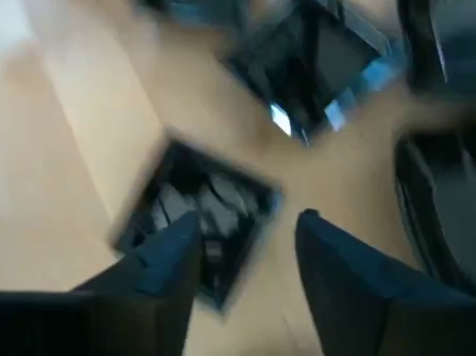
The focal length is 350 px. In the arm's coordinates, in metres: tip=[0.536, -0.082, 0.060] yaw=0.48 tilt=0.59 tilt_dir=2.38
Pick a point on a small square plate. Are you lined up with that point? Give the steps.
Small square plate: pixel (221, 209)
Where the gripper would land: (263, 231)
Error right in the picture ≈ -0.018 m
Error up in the picture ≈ 0.011 m
Picture right, in the arm's axes = (cos(yaw), sin(yaw)) = (cos(0.48), sin(0.48)) = (0.887, 0.462)
Picture up, in the arm's axes = (-sin(yaw), cos(yaw)) = (-0.462, 0.887)
Move = error right · picture right + error up · picture up = -0.018 · (0.887, 0.462) + 0.011 · (-0.462, 0.887) = (-0.021, 0.001) m
Goal = tip + move = (0.536, -0.082) + (-0.021, 0.001) = (0.515, -0.081) m
Length of the move = √((-0.021)² + 0.001²) = 0.021 m
Lined up (within 0.02 m)? 0.021 ≥ 0.02, so no
